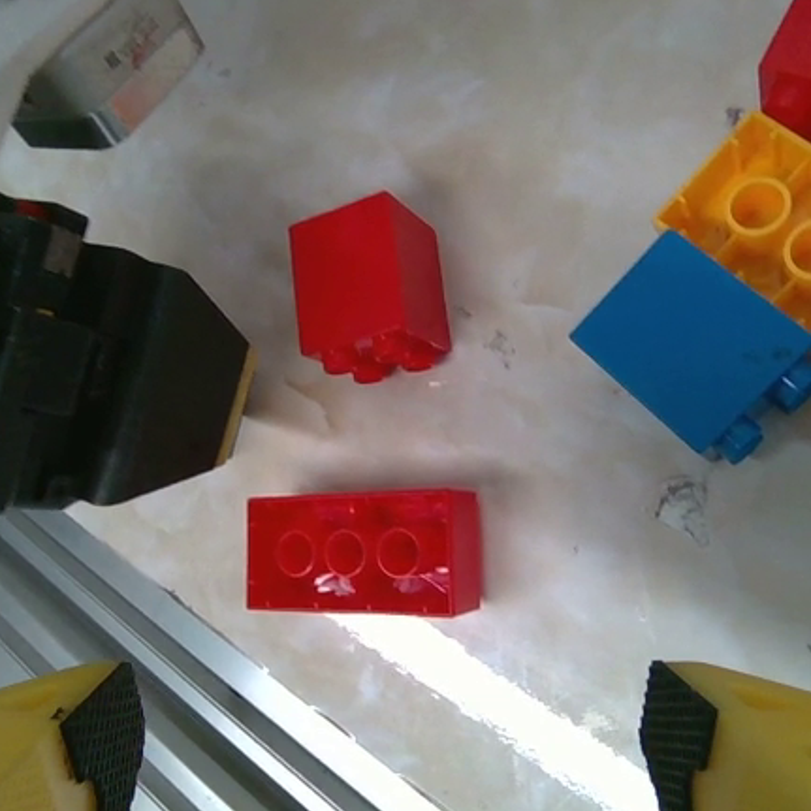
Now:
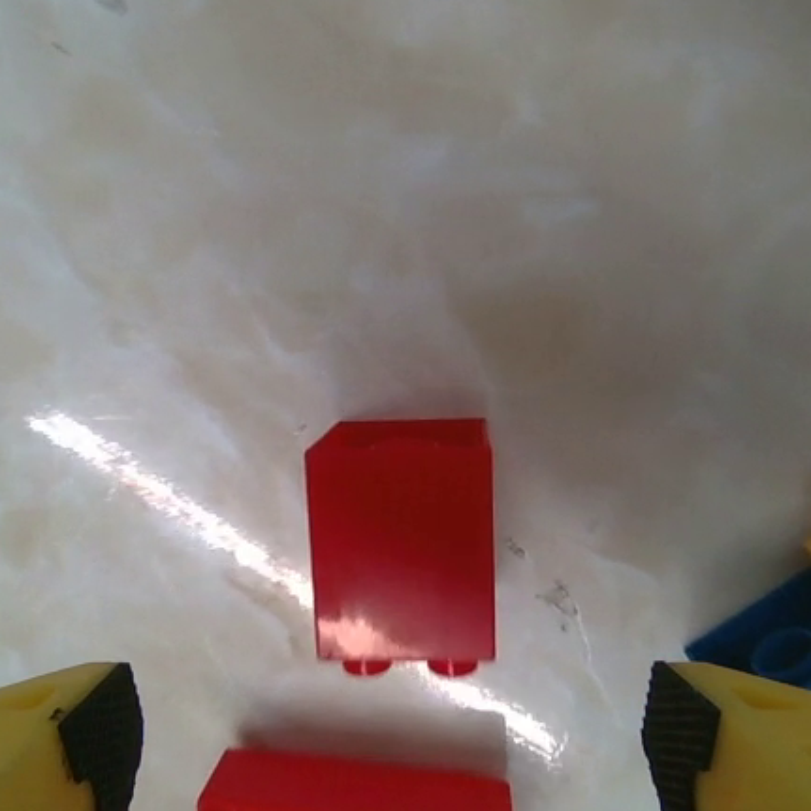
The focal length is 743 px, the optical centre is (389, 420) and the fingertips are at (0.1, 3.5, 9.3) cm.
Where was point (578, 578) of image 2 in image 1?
[511, 324]
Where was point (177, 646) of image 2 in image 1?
[258, 438]
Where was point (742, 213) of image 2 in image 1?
[577, 51]
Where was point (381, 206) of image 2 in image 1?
[362, 125]
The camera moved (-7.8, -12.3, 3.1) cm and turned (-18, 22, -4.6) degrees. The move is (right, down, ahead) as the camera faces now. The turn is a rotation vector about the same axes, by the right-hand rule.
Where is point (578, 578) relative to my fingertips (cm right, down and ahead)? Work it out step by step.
Match in image 1: (511, 324)
Lens distortion: small
With the camera's turn undone = (511, 324) rotated by (18, -22, 4.6) degrees = (236, 62)
Parallax in y = 62 - 578 = -516 px
Pixels from centre = 62 - 420 = -358 px
Depth = (focal length · move down - pixels from centre · move ahead) / parallax = (743 · (-12.3) - (-358) · 3.1) / (-516) = (-9138.9 - (-1109.8)) / (-516) = -8029.1 / (-516) = 15.6 cm
Right of the camera = (x - centre x) · depth / focal length = (578 - 389) · 15.6 / 743 = 4.0 cm
Down from the camera = (y - centre y) · depth / focal length = (578 - 420) · 15.6 / 743 = 3.3 cm
Offset = (right, down, depth) - fingertips = (4.0, 3.3, 15.6) - (0.1, 3.5, 9.3) = (3.9, -0.2, 6.3) cm
If I closed now, would that point be between the fingertips? no
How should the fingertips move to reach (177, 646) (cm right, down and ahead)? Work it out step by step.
Match in image 1: (258, 438)
Lens distortion: small
With the camera's turn undone = (258, 438) rotated by (18, -22, 4.6) degrees = (-84, 151)
Parallax in y = 151 - 646 = -495 px
Pixels from centre = 151 - 420 = -269 px
Depth = (focal length · move down - pixels from centre · move ahead) / parallax = (743 · (-12.3) - (-269) · 3.1) / (-495) = (-9138.9 - (-833.9)) / (-495) = -8305 / (-495) = 16.8 cm
Right of the camera = (x - centre x) · depth / focal length = (177 - 389) · 16.8 / 743 = -4.8 cm
Down from the camera = (y - centre y) · depth / focal length = (646 - 420) · 16.8 / 743 = 5.1 cm
Offset = (right, down, depth) - fingertips = (-4.8, 5.1, 16.8) - (0.1, 3.5, 9.3) = (-4.9, 1.6, 7.5) cm
If I closed now, would that point be between the fingertips? no
